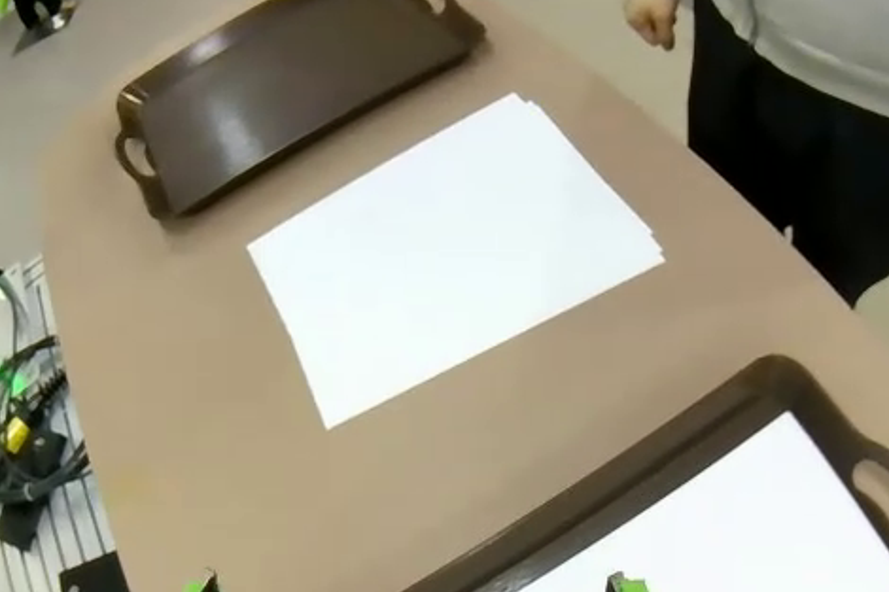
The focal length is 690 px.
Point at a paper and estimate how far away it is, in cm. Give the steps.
Location: (487, 229)
Edges: (285, 328), (595, 174)
Size in the image = √((595 - 285)² + (328 - 174)²) = 346 px
Real size ≈ 29.6 cm
Depth = focal length · real size / size in the image = 690 · 29.6 / 346 = 59.0 cm
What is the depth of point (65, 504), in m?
0.687
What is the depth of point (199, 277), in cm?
62.0
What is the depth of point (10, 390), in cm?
78.3
